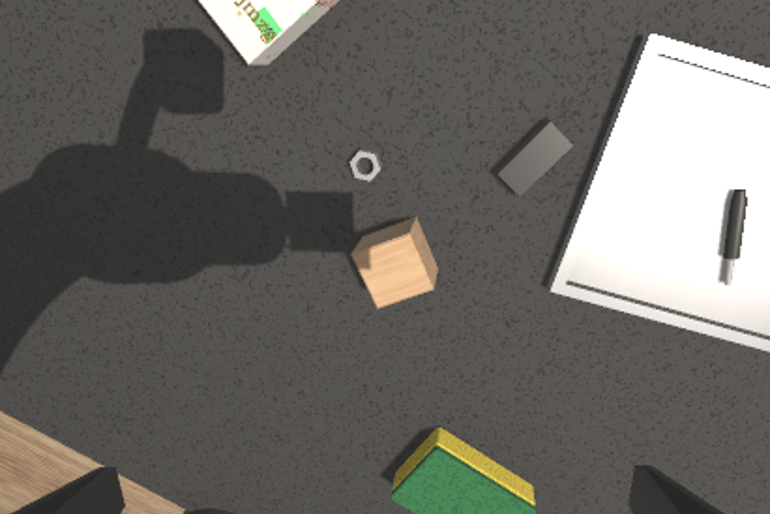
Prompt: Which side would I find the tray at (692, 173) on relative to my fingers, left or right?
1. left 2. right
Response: 2

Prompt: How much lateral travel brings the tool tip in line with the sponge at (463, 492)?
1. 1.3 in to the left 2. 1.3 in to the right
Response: 2

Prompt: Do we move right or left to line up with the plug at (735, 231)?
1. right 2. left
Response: 1

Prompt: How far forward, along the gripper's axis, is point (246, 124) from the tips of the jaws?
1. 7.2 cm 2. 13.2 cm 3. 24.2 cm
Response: 3

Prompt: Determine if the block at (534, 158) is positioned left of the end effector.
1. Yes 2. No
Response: 2

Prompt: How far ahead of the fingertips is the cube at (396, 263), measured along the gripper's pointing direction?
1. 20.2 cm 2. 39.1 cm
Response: 1

